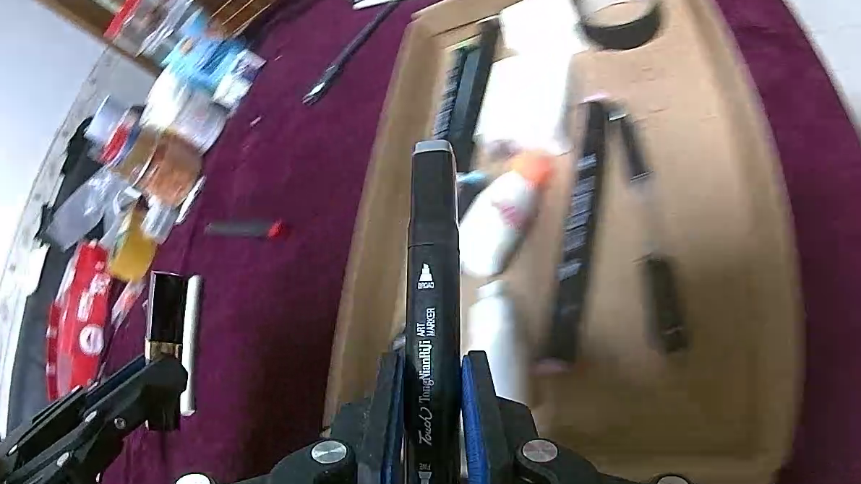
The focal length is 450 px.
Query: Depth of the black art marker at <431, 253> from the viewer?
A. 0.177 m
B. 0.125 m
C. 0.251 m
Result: B
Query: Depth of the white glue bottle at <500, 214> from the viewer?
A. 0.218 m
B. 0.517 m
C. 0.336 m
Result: A
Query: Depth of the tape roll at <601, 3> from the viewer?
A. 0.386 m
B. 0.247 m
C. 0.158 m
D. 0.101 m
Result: B
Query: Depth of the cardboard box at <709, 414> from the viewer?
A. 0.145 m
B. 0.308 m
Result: A
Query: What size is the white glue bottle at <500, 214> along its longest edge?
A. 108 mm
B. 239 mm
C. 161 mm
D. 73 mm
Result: D
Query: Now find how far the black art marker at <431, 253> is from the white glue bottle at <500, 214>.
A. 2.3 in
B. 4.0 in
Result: B
